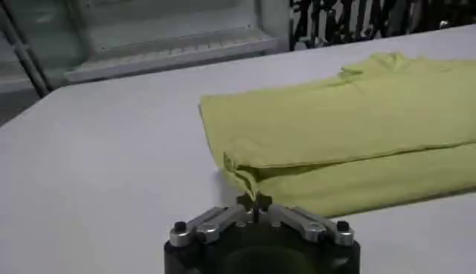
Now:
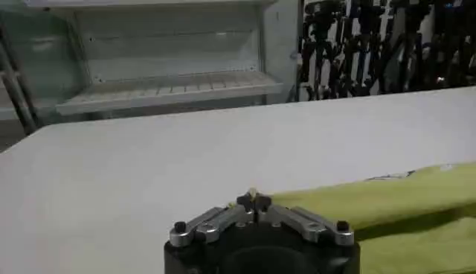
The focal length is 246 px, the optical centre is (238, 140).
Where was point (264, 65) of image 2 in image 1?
[260, 21]
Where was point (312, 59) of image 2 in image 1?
[309, 11]
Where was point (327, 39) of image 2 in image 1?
out of view
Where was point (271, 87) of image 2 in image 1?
[267, 43]
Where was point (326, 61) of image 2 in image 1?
[321, 12]
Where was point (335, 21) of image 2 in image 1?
out of view
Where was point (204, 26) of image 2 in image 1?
out of view
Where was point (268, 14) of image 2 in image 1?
out of view
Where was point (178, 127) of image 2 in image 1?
[172, 83]
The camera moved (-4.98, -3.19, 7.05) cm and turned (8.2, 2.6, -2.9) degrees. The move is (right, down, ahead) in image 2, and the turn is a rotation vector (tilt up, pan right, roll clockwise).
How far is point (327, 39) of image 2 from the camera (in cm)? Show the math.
Match in image 1: out of view, so can't triangulate
Depth ~ 114.4 cm
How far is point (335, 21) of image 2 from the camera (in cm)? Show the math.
Match in image 1: out of view, so can't triangulate
Depth ~ 108.2 cm
